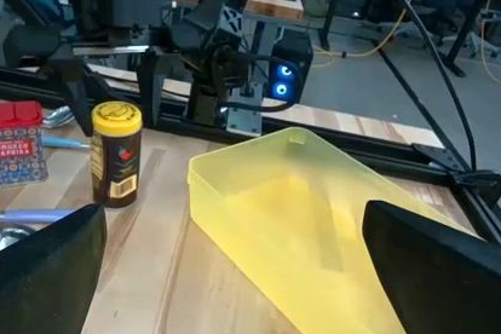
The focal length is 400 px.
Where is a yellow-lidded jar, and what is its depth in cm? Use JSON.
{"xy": [116, 116], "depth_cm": 37.1}
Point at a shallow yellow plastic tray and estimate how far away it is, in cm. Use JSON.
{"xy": [283, 190], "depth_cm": 49.9}
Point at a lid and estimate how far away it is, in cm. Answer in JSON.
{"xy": [0, 115], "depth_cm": 39.7}
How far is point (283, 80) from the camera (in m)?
2.000
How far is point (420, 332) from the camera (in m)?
0.085
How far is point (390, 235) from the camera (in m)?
0.095
